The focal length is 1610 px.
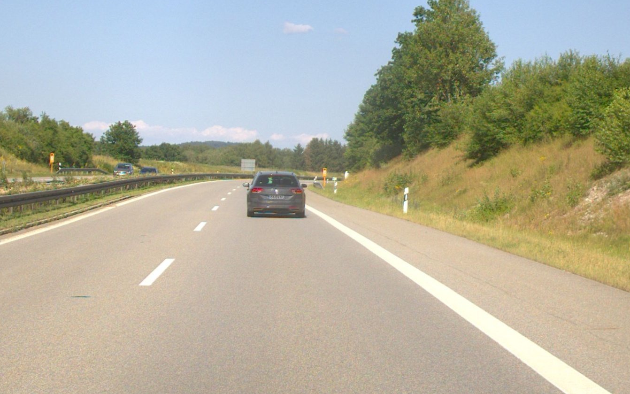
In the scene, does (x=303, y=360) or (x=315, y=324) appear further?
(x=315, y=324)

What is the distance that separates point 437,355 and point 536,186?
158 feet

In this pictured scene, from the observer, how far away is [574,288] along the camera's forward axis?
20.2m

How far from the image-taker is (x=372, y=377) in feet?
38.3

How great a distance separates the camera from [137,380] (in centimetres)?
1142

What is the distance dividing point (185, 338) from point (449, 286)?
6.77m

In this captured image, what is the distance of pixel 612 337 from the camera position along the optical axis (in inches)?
569

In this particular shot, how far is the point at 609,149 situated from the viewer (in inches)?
2243

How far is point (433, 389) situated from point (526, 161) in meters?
64.6

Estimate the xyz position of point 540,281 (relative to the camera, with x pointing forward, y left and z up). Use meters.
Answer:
(21.25, -2.97, -1.11)

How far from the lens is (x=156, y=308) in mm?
17029

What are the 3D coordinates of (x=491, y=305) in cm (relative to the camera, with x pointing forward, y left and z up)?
(1783, -195, -119)

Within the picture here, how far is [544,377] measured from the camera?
1172 centimetres

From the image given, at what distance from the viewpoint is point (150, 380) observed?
11.4 metres

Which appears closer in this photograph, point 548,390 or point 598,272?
point 548,390

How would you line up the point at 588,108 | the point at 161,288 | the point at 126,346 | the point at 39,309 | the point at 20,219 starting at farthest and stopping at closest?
the point at 588,108 > the point at 20,219 > the point at 161,288 > the point at 39,309 > the point at 126,346

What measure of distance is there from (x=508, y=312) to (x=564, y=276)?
5516 millimetres

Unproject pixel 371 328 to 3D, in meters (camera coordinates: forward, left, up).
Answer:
(15.17, -0.53, -1.23)

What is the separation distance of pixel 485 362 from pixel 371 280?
29.9ft

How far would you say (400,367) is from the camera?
12.2 meters

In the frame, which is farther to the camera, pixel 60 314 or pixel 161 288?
pixel 161 288

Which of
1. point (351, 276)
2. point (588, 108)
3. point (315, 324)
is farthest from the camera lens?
point (588, 108)

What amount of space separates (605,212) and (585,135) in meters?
24.7
